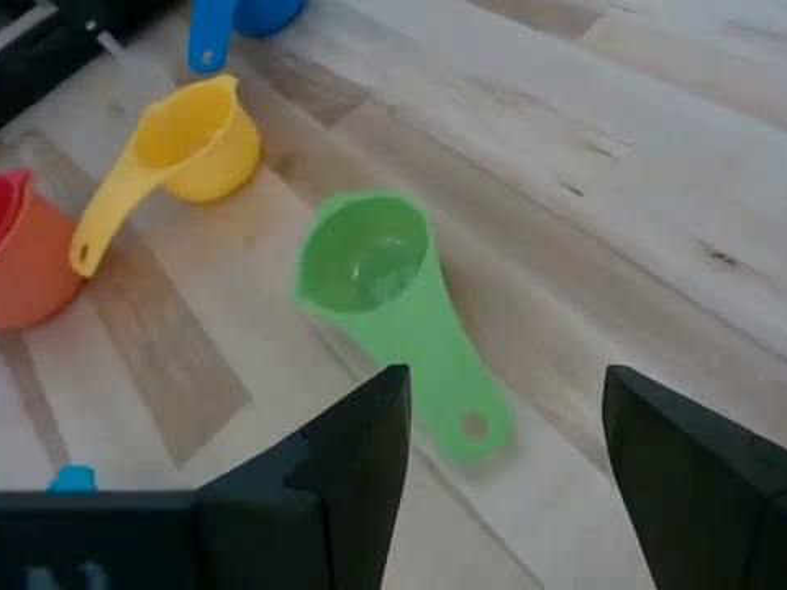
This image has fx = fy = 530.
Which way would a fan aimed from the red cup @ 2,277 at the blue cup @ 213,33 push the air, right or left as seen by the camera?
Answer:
Right.
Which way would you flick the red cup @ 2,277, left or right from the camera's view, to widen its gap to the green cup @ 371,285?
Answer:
Left.
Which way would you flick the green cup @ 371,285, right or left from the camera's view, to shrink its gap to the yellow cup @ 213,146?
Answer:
Left.
